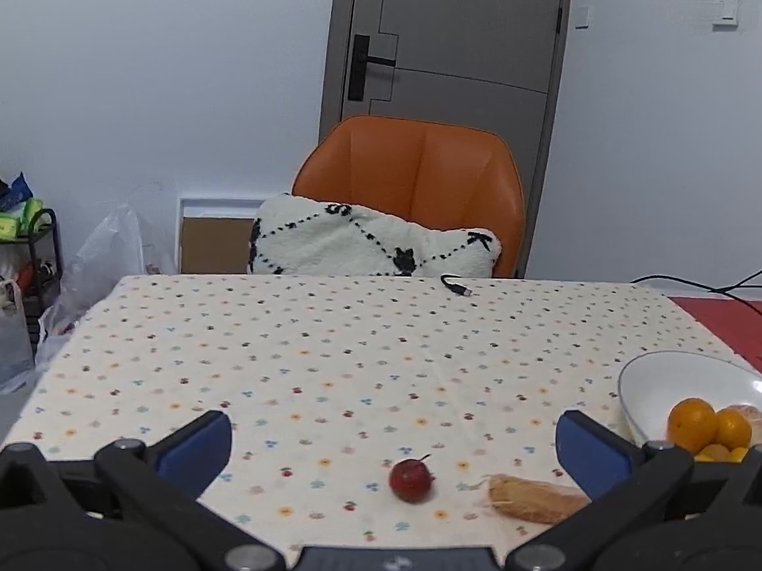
I'm about to grab the small red fruit at 410,480. How wide is it? Answer: roughly 1.1 in
Range to the small red fruit at 410,480? Answer: Maybe 10.7 in.
distance camera the dotted tablecloth at 335,359 Answer: That's 16.3 in.
How far back from the lens is the peeled pomelo segment at 534,499? Answer: 10.0 in.
Work out how far the peeled pomelo segment at 534,499 is from the dotted tablecloth at 335,359. Answer: roughly 8.5 in
